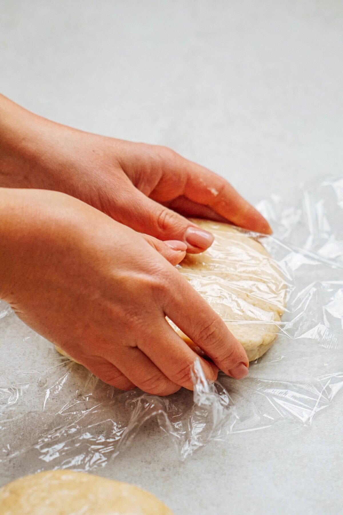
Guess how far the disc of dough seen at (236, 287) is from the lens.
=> Around 0.533 m.
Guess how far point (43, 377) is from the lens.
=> Around 0.509 m.
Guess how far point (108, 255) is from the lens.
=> Around 0.431 m.
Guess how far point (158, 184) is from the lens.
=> Around 0.590 m.
